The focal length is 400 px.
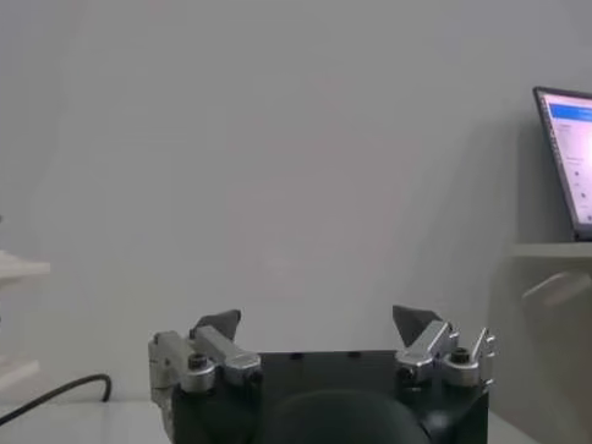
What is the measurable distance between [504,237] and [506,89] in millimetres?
248

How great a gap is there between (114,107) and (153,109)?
51 mm

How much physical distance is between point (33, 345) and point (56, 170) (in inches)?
8.97

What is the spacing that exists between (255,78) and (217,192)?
6.87 inches

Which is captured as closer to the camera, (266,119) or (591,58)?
(266,119)

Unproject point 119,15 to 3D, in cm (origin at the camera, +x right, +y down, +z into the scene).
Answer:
(-24.2, -28.3, 56.1)

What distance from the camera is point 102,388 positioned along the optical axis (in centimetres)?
52.3

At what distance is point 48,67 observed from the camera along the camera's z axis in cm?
54.2

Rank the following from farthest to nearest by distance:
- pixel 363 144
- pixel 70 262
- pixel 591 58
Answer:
pixel 591 58, pixel 363 144, pixel 70 262

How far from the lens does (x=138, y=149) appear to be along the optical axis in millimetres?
556

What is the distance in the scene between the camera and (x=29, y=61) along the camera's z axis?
0.539 meters

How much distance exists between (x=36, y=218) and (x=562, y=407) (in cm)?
82.8

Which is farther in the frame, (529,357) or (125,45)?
(529,357)

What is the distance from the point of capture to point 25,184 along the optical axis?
0.532 metres

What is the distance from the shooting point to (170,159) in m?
0.562

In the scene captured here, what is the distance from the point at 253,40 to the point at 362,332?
17.84 inches

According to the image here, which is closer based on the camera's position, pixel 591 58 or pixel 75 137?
pixel 75 137

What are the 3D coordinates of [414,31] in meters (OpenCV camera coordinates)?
(0.188, -0.303, 0.639)

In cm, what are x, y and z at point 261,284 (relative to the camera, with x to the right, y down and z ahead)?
(-4.9, 8.8, 57.0)

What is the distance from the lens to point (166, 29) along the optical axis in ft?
1.872

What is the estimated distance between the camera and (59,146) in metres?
0.540

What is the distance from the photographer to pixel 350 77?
2.017 ft

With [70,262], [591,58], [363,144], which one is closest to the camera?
[70,262]
